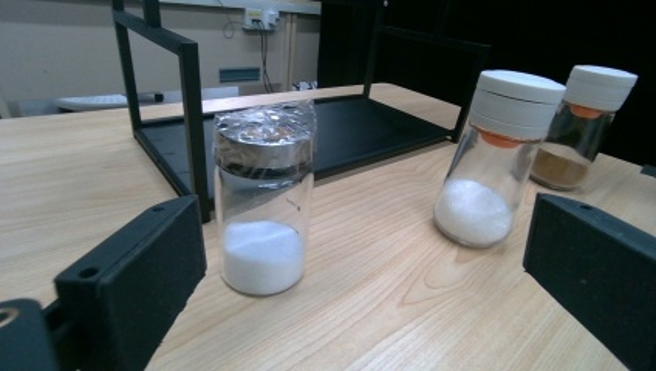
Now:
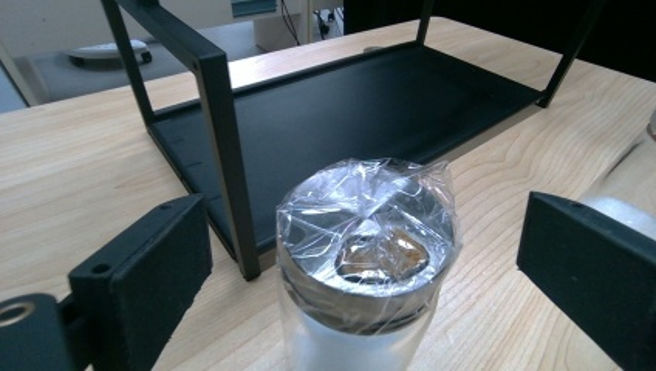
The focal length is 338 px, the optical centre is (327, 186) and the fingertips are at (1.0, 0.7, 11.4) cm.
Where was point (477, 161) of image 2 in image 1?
[393, 170]
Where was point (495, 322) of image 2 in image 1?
[381, 255]
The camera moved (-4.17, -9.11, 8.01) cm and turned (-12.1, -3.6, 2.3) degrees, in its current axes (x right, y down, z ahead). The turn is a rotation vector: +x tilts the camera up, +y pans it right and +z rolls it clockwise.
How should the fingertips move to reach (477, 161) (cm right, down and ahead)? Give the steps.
In image 1: (393, 170)
Lens distortion: small
Without the rotation = (393, 170) rotated by (12.1, 3.6, -2.3) degrees = (416, 93)
Parallax in y = 93 - 161 = -68 px
Pixels from centre = 93 - 186 = -93 px
Depth = (focal length * move down - pixels from centre * move ahead) / parallax = (338 * (-9.11) - (-93) * 8.01) / (-68) = (-3079.18 - (-744.93)) / (-68) = -2334.25 / (-68) = 34.3 cm
Right of the camera = (x - centre x) * depth / focal length = (477 - 327) * 34.3 / 338 = 15.2 cm
Down from the camera = (y - centre y) * depth / focal length = (161 - 186) * 34.3 / 338 = -2.5 cm
Offset = (right, down, depth) - fingertips = (15.2, -2.5, 34.3) - (1.0, 0.7, 11.4) = (14.2, -3.2, 22.9) cm
Between the fingers? no
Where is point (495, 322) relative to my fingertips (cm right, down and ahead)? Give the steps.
In image 1: (381, 255)
Lens distortion: small
Without the rotation = (381, 255) rotated by (12.1, 3.6, -2.3) degrees = (403, 180)
Parallax in y = 180 - 322 = -142 px
Pixels from centre = 180 - 186 = -6 px
Depth = (focal length * move down - pixels from centre * move ahead) / parallax = (338 * (-9.11) - (-6) * 8.01) / (-142) = (-3079.18 - (-48.06)) / (-142) = -3031.12 / (-142) = 21.3 cm
Right of the camera ~ 10.7 cm
Down from the camera ~ 8.7 cm
Offset = (right, down, depth) - fingertips = (10.7, 8.7, 21.3) - (1.0, 0.7, 11.4) = (9.7, 8.0, 9.9) cm
Between the fingers? no
